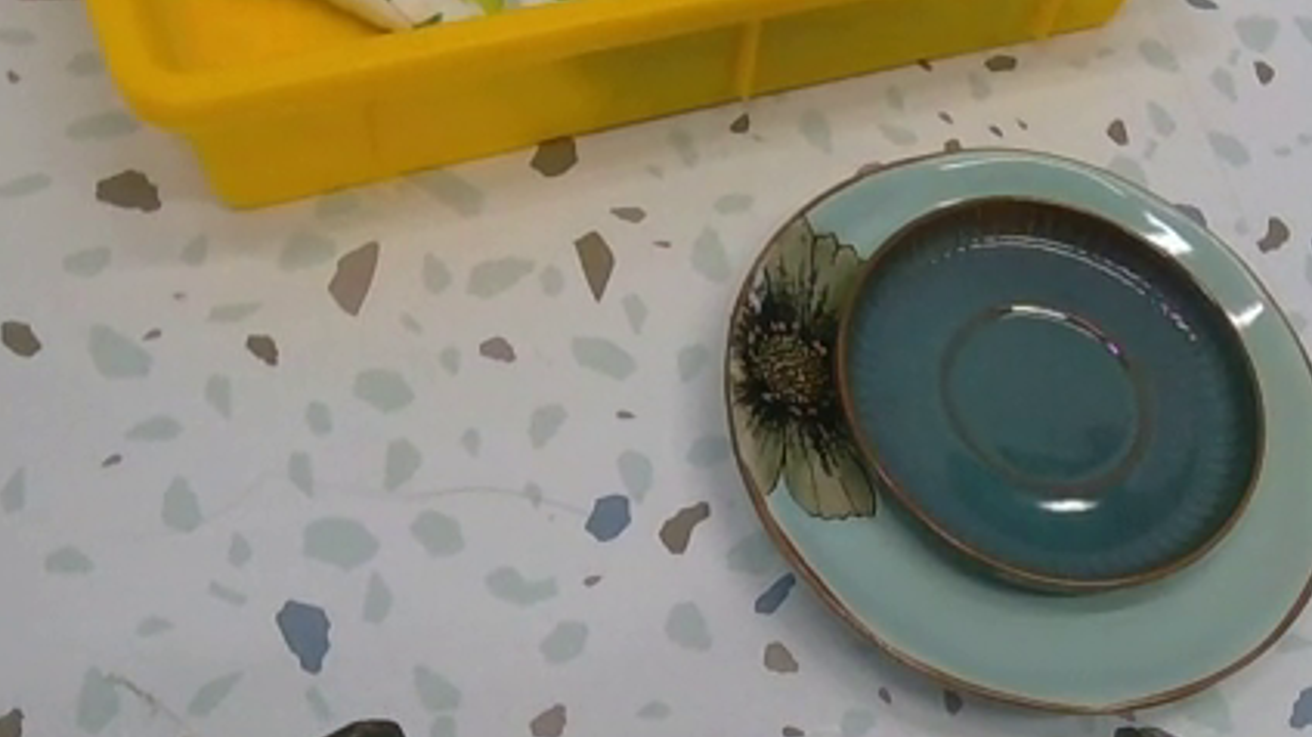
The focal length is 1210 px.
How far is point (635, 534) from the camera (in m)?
0.353
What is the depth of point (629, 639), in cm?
34.0
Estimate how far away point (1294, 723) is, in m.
0.370
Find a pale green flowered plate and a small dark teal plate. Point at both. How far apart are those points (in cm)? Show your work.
Pale green flowered plate: pixel (1152, 642), depth: about 35.2 cm
Small dark teal plate: pixel (1047, 394), depth: about 38.5 cm
Difference across the image: about 8.0 cm
Depth difference = 38.5 - 35.2 = 3.3 cm
Total distance = sqrt(difference across the image^2 + depth difference^2) = sqrt(8.0^2 + 3.3^2) = 8.7 cm
